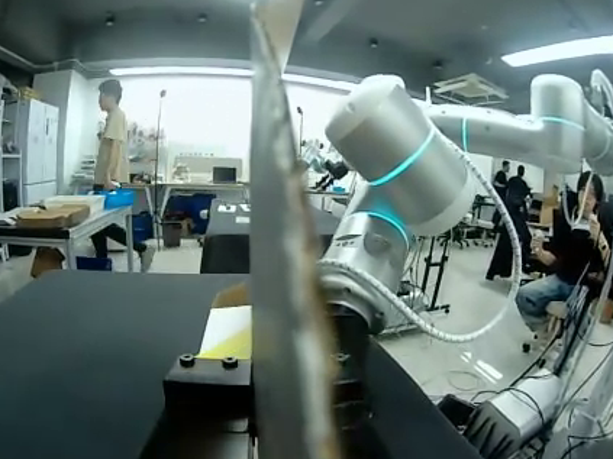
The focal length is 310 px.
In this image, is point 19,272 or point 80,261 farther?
point 19,272

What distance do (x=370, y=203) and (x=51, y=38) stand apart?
4.947m

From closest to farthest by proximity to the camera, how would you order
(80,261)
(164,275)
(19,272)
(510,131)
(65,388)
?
(65,388) → (510,131) → (164,275) → (80,261) → (19,272)

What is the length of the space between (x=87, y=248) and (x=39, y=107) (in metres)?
1.972

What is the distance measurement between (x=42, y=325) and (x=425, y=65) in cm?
629.7

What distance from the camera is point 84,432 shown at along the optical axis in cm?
19.4

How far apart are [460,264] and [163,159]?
14.948ft

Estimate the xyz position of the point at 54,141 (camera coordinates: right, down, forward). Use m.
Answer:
(-3.439, -1.234, 3.010)

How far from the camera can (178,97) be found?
427.5 centimetres

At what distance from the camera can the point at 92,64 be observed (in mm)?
3300

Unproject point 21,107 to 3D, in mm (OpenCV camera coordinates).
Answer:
(-3305, -1459, 2174)

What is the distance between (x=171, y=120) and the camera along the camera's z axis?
14.036 ft

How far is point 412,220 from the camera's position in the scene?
0.328 metres

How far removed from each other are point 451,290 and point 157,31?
5262 mm

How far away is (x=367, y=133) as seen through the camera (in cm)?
28.2

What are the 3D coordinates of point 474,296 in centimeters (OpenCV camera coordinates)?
(164.6, 64.0, 258.7)

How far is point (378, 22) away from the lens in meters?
3.523

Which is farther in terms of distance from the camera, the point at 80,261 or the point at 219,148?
the point at 219,148

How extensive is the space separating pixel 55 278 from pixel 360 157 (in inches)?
27.32

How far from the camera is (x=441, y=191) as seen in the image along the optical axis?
294 mm

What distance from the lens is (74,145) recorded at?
3518 millimetres

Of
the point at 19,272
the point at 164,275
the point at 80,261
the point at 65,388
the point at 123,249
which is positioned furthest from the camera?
the point at 123,249
